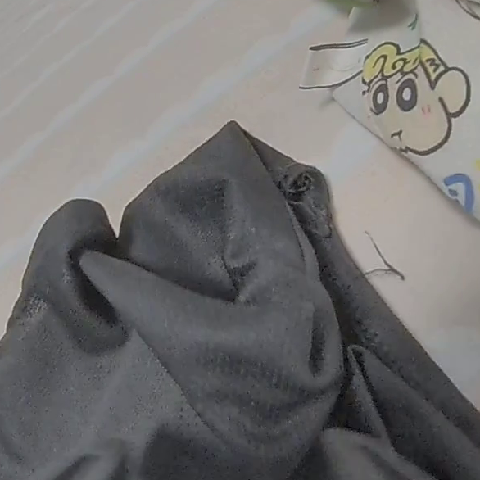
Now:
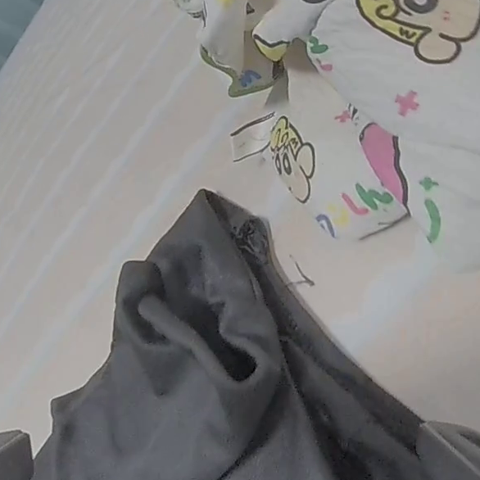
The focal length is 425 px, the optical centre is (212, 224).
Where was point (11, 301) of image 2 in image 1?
out of view
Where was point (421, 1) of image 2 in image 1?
out of view
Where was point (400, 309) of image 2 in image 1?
out of view
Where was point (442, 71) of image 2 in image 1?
out of view
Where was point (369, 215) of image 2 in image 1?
out of view
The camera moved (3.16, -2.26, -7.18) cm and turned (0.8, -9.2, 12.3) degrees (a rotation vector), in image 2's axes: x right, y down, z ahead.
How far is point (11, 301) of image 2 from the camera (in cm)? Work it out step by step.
Match in image 1: out of view, so can't triangulate
Estimated depth ≈ 40.2 cm
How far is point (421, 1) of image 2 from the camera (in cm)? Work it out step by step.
Match in image 1: out of view, so can't triangulate
Estimated depth ≈ 10.2 cm
